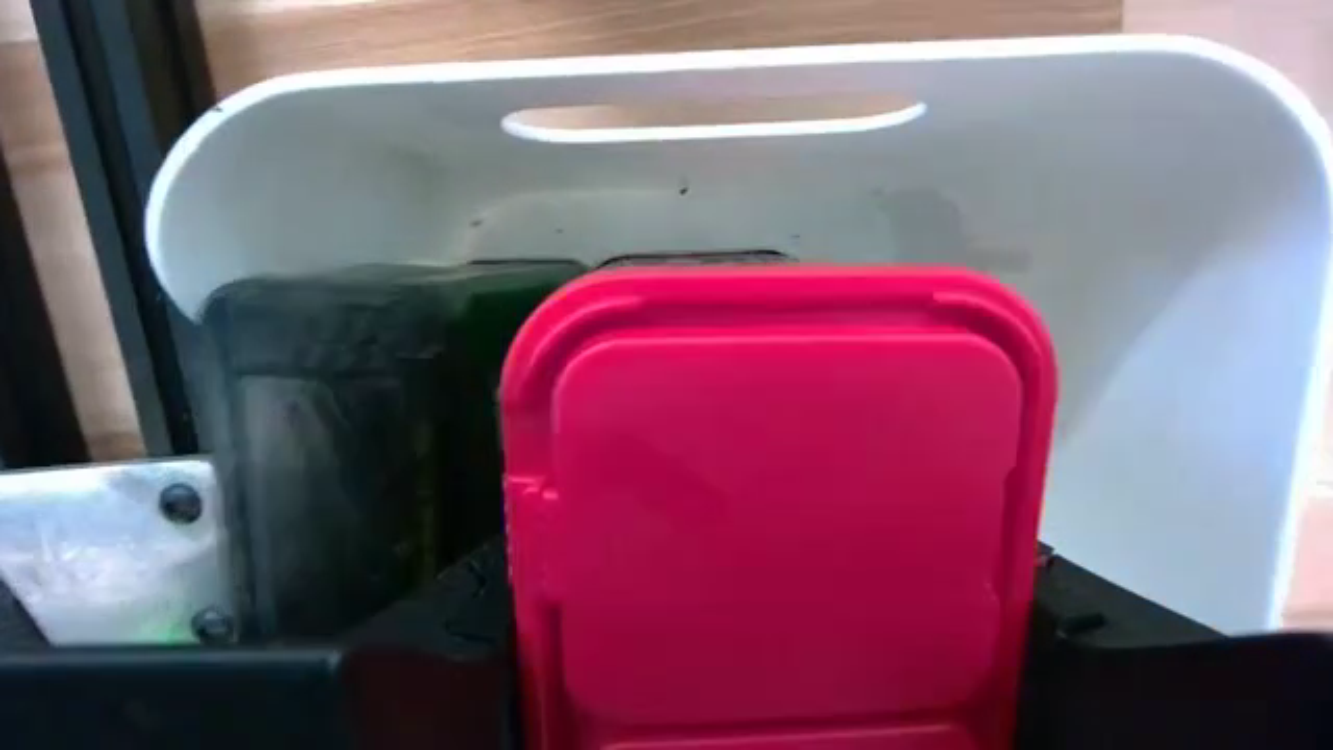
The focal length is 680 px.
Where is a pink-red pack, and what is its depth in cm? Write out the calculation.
Position in the image: (780, 417)
Opposite edges: (509, 507), (1038, 507)
Apparent span = 1038 − 509 = 529 px
Real span ≈ 4.9 cm
Distance from the camera = focal length × real span ÷ apparent span = 680 × 4.9 ÷ 529 = 6.3 cm
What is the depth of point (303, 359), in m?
0.096
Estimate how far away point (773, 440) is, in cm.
6.0
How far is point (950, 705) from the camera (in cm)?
6.5
